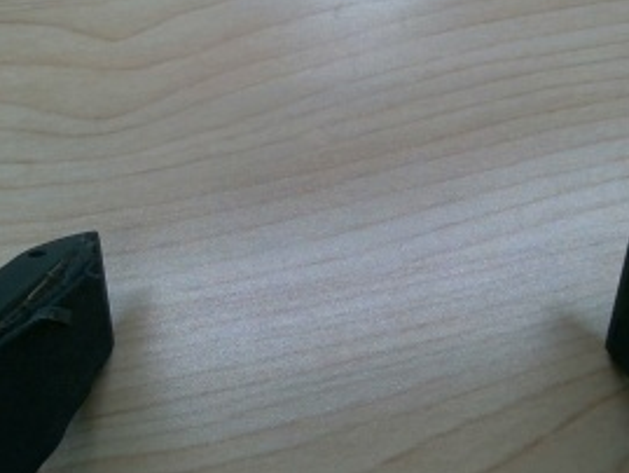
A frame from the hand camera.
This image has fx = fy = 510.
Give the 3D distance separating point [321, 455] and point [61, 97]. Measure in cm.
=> 9.9 centimetres
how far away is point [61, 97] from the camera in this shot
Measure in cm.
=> 11.8 centimetres
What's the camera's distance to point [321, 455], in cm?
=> 8.6 centimetres
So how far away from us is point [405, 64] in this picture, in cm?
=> 12.3 centimetres
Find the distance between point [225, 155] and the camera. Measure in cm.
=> 11.2 centimetres
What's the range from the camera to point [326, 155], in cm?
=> 11.2 centimetres
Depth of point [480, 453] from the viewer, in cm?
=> 8.6 centimetres
